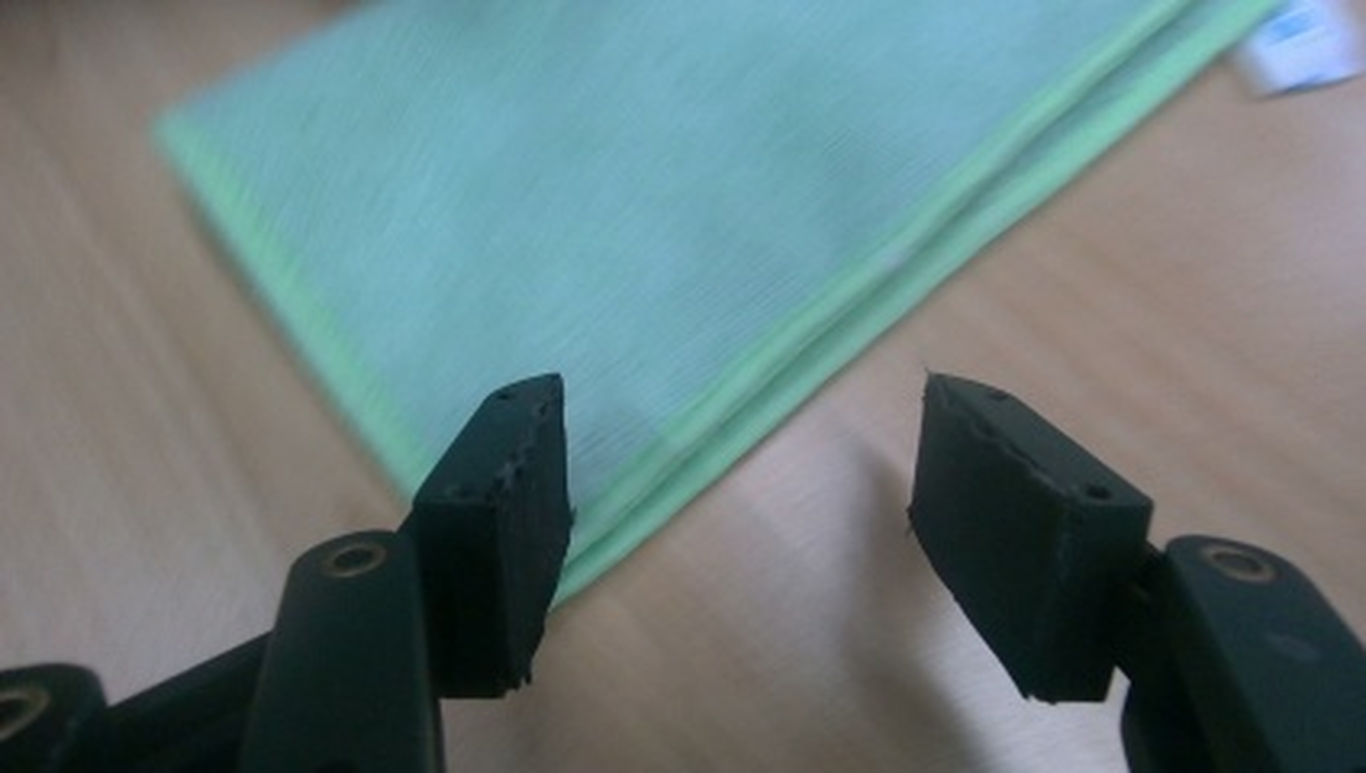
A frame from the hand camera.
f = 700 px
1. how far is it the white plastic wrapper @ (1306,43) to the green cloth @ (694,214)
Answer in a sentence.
As the crow flies, the white plastic wrapper @ (1306,43) to the green cloth @ (694,214) is 141 mm.
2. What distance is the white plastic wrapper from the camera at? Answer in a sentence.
Looking through the camera, the white plastic wrapper is about 152 mm away.
